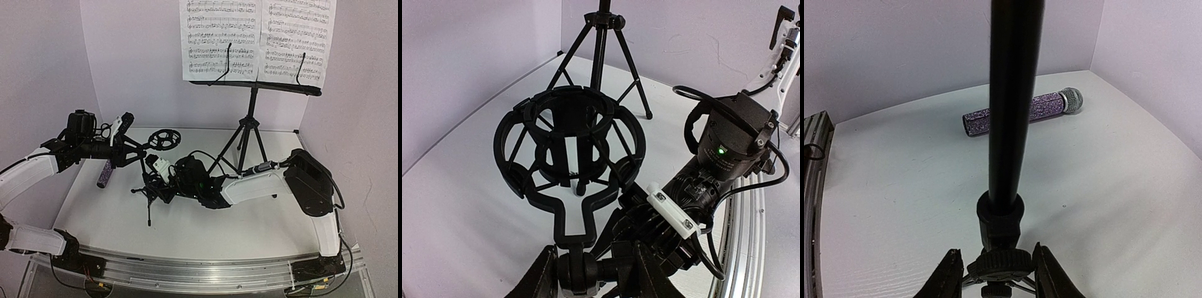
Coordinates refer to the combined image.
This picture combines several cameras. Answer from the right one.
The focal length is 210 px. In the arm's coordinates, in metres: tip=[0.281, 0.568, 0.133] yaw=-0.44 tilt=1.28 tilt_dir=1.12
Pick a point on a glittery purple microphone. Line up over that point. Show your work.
Glittery purple microphone: at (1046, 107)
Going straight down, the gripper lands at: (997, 258)
Gap right in the image ≈ 0.095 m
Gap up in the image ≈ 0.293 m
Image right, in the arm's axes = (cos(yaw), sin(yaw)) = (cos(-0.44), sin(-0.44)) = (0.905, -0.426)
Image up, in the arm's axes = (-sin(yaw), cos(yaw)) = (0.426, 0.905)
Move = gap right × image right + gap up × image up = 0.095 × (0.905, -0.426) + 0.293 × (0.426, 0.905) = (0.211, 0.225) m
New position = tip + move = (0.281, 0.568) + (0.211, 0.225) = (0.492, 0.793) m
Length of the move = √(0.211² + 0.225²) = 0.308 m
Lined up before moving (within 0.02 m)? 0.308 ≥ 0.02, so no
